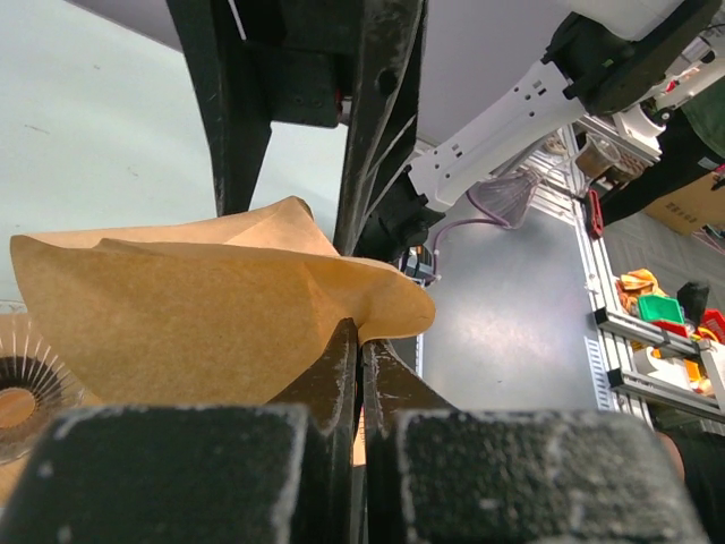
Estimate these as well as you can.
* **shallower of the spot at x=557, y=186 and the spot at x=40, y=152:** The spot at x=40, y=152
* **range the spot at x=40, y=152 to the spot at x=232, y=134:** 45.8 centimeters
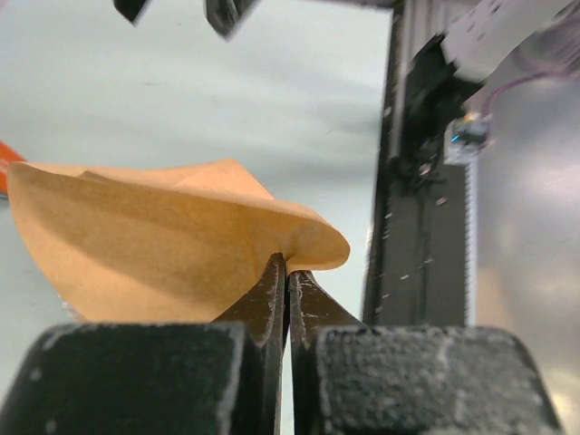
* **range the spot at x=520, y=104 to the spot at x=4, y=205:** 82.7 centimeters
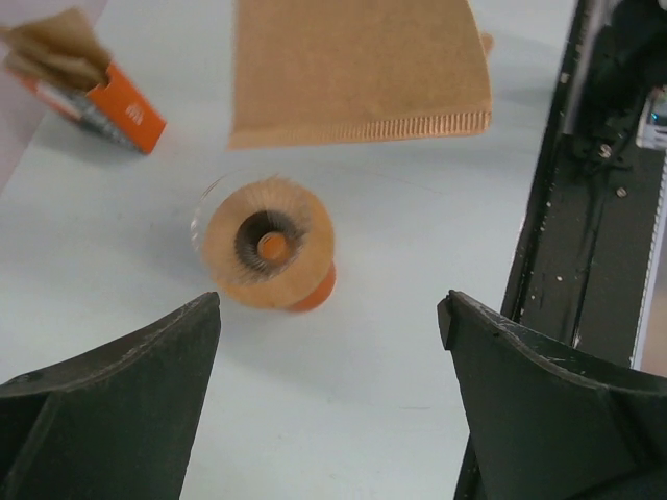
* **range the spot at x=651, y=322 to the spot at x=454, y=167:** 28.0 centimeters
